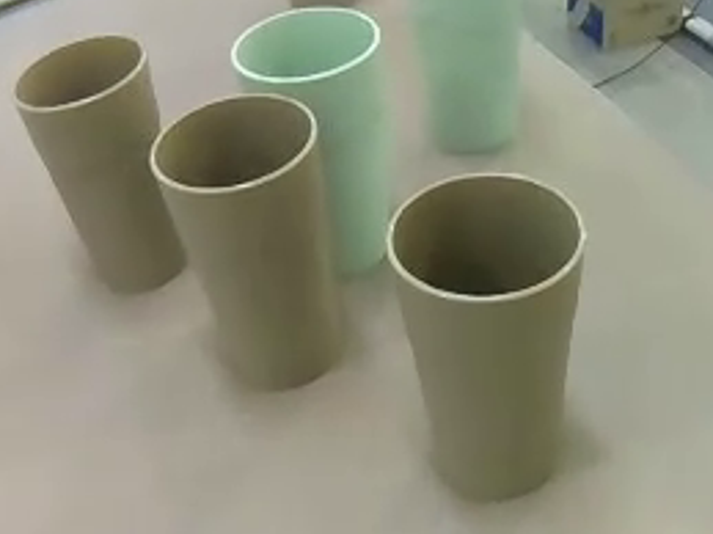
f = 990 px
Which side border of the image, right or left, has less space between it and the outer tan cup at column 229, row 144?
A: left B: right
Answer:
A
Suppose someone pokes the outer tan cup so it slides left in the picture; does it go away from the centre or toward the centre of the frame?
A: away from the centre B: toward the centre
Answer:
A
